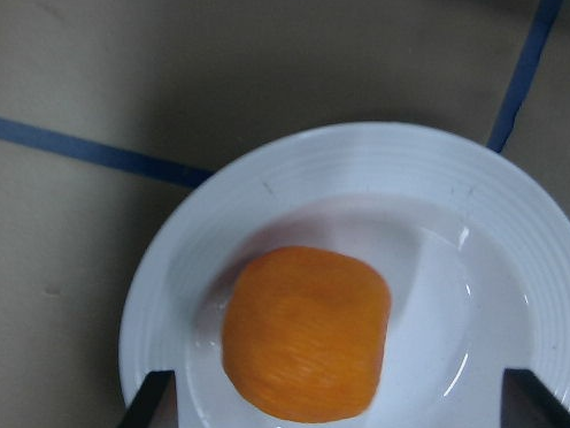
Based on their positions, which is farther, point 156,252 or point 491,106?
point 491,106

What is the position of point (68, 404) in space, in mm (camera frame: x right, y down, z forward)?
(-113, 99, 284)

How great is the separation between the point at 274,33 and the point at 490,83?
0.333ft

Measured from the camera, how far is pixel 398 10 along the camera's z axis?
0.754 feet

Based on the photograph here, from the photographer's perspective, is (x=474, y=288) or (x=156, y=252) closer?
(x=156, y=252)

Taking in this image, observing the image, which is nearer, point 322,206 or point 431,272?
point 322,206

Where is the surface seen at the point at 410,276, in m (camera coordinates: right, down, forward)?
(0.061, 0.030, 0.259)

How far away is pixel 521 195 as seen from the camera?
22.5 centimetres

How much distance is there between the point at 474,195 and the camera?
0.743 ft

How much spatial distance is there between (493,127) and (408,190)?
58 millimetres

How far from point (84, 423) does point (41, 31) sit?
0.199 metres

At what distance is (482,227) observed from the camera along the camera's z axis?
0.233 meters

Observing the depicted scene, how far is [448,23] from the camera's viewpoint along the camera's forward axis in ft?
0.763

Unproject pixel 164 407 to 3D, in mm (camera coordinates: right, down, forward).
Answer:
(-30, 49, 136)

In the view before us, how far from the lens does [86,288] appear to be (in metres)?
0.264

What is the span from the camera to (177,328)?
24.3 centimetres

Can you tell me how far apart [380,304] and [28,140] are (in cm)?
17.2

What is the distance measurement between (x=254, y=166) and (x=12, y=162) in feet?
0.380

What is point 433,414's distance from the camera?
27.9cm

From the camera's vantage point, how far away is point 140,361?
0.785 ft

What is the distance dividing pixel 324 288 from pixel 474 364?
107mm
